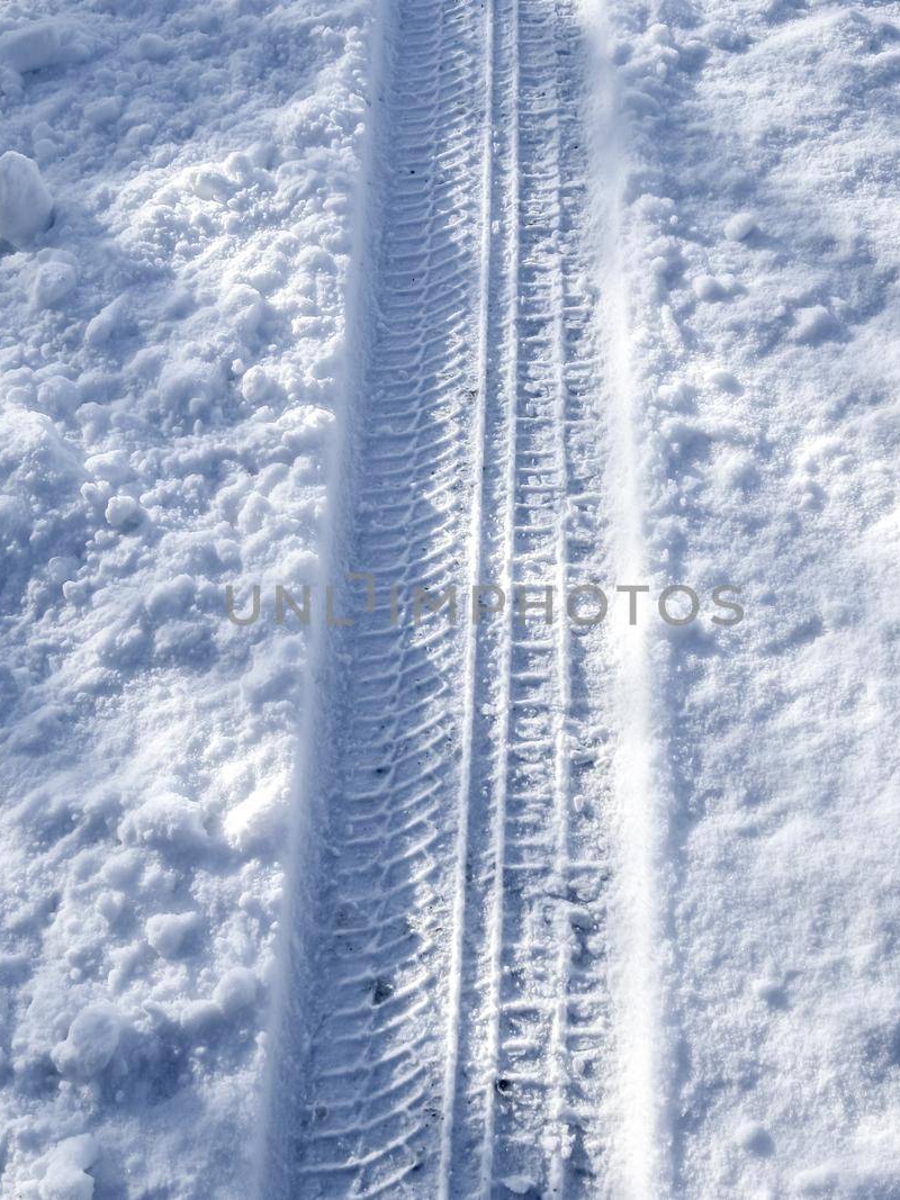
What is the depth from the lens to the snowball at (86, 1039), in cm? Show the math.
Edges: (114, 1008), (66, 1077)
Physical size parallel to the image plane ≈ 18.8 cm
Size in pixels = √((114 − 66)² + (1077 − 1008)²) = 84 px
Focal length ≈ 1220 px
Depth = focal length × physical size / size in pixels = 1220 × 18.8 / 84 = 273.0 cm
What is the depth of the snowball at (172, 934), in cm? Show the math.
Edges: (143, 925), (201, 925)
Physical size parallel to the image plane ≈ 13.6 cm
Size in pixels = 201 − 143 = 58 px
Depth = focal length × physical size / size in pixels = 1220 × 13.6 / 58 = 286.1 cm
